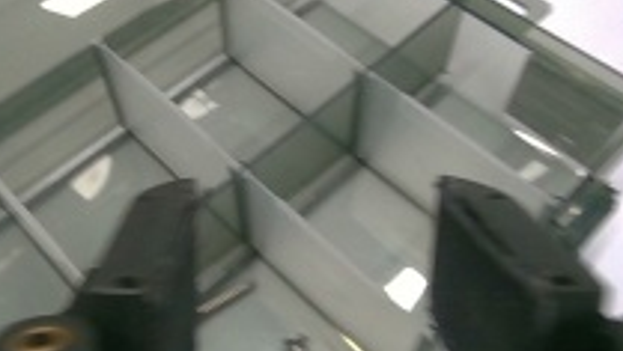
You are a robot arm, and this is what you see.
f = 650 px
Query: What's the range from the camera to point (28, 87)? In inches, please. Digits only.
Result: 7.0
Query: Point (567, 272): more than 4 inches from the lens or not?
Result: No
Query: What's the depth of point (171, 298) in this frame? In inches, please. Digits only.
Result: 3.1
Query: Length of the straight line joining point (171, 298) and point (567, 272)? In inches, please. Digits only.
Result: 1.8
